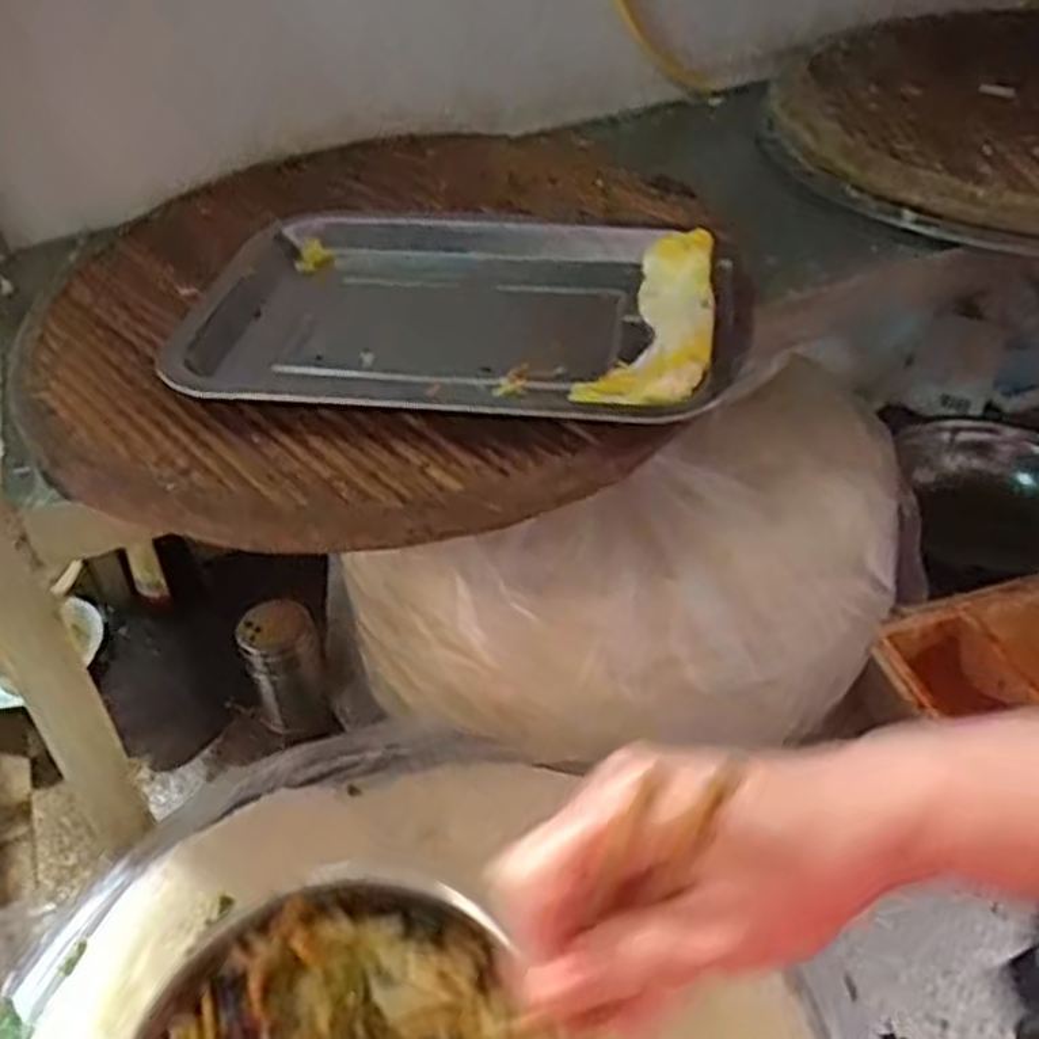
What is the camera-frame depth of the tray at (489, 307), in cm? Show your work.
Edges: (193, 307), (748, 337)
Physical span across the line of sight ≈ 27.4 cm
Apparent span = √((748 - 193)² + (337 - 307)²) = 556 px
Focal length ≈ 1000 px
Distance = focal length · physical span / apparent span = 1000 · 27.4 / 556 = 49.3 cm
